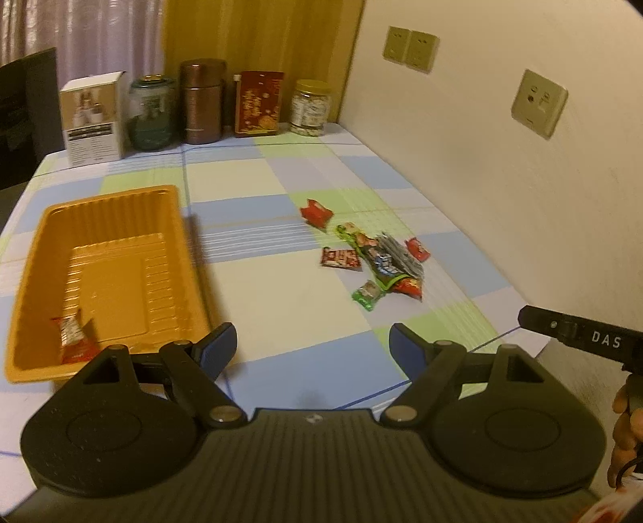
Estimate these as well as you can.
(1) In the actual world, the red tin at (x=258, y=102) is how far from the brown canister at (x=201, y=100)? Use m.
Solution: 0.134 meters.
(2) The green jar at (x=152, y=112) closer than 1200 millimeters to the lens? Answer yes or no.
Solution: Yes.
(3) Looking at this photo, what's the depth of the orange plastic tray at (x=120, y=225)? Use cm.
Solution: 36.9 centimeters.
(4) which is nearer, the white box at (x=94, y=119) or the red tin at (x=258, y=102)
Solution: The white box.
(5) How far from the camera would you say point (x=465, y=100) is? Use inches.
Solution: 18.0 inches.
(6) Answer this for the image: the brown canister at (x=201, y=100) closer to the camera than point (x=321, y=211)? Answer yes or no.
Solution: No.
